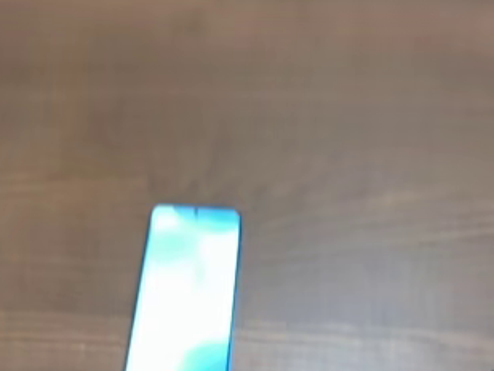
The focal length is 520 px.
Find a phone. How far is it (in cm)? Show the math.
Location: (179, 344)
Opposite edges: (136, 308), (232, 316)
Size in pixels = √((232 - 136)² + (316 - 308)²) = 96 px
Actual size ≈ 7.2 cm
Distance = focal length × actual size / size in pixels = 520 × 7.2 / 96 = 39.0 cm
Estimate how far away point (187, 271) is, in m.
0.401
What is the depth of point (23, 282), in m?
0.406
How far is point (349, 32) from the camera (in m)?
0.520
